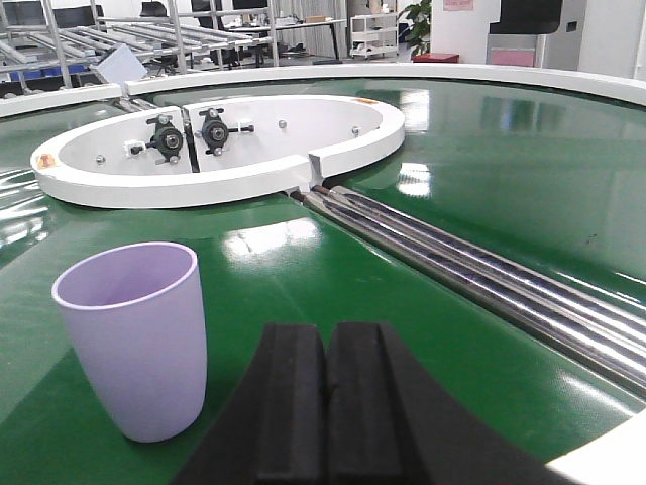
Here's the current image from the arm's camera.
Q: Side offset from my fingertips to the lilac cup at (x=134, y=336)? Round it. Tell me briefly.
A: 10cm left, more or less.
Q: Teleop check — nudging the hand 20cm forward, would it still be short of the lilac cup at (x=134, y=336)? True or false?
A: False
